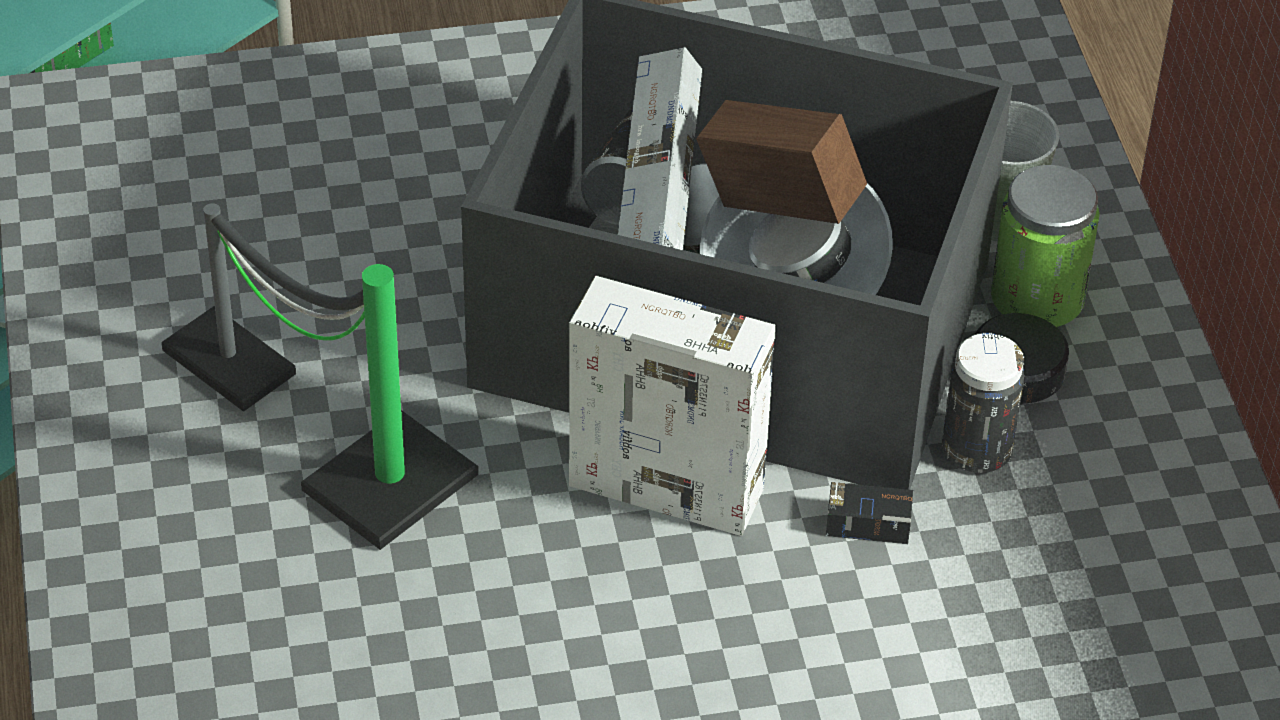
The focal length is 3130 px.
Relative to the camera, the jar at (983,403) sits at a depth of 2.63 m.
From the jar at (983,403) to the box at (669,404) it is 0.27 m.
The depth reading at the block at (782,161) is 2.61 m.
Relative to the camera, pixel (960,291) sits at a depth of 2.70 m.
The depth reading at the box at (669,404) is 2.56 m.
